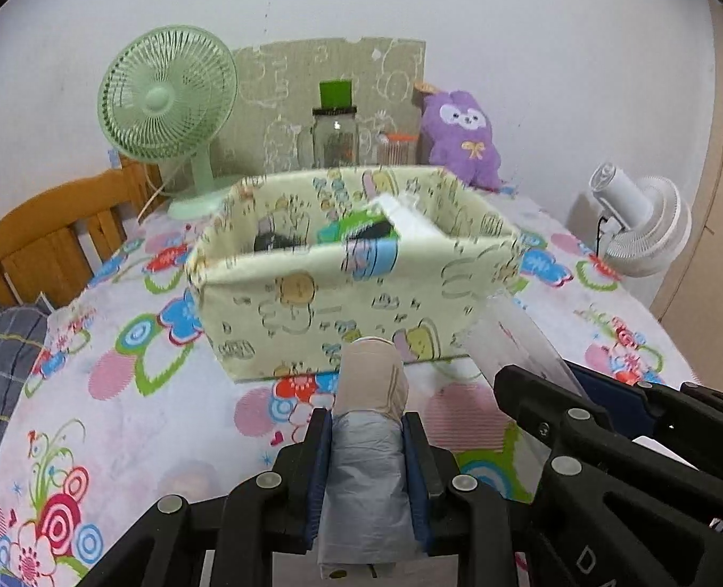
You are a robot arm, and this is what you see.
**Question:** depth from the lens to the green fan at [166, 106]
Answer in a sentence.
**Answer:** The camera sees the green fan at [166, 106] at a depth of 333 millimetres.

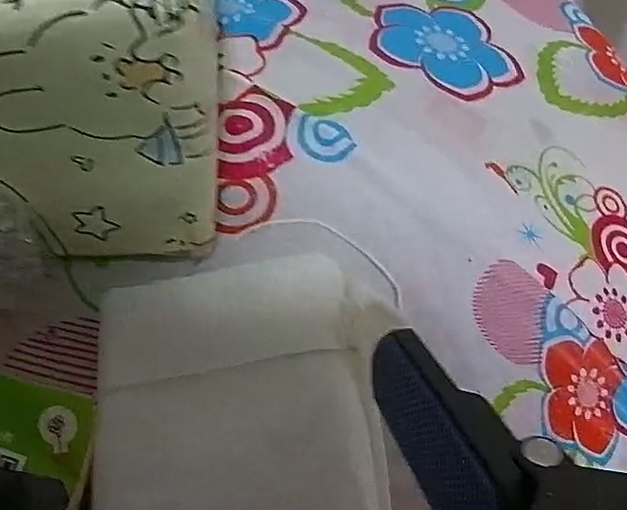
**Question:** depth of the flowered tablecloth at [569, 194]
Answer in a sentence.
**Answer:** The camera sees the flowered tablecloth at [569, 194] at a depth of 215 millimetres.

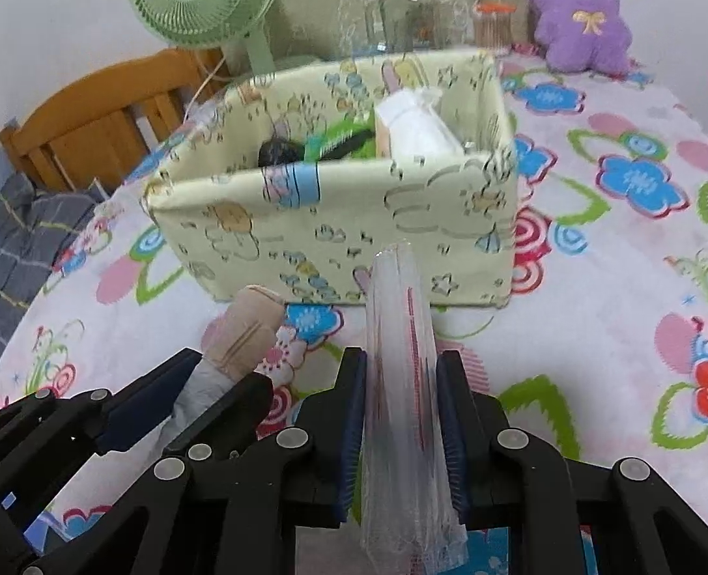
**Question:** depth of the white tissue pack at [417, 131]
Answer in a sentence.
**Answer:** The camera sees the white tissue pack at [417, 131] at a depth of 222 millimetres.

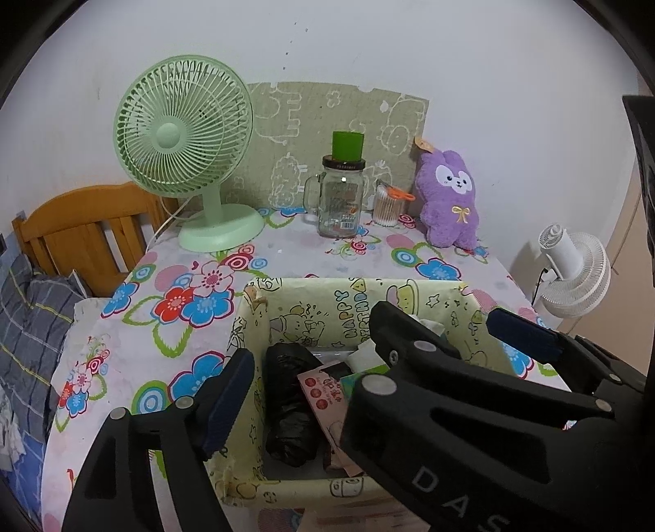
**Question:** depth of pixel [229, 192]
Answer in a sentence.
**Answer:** The camera sees pixel [229, 192] at a depth of 519 millimetres.

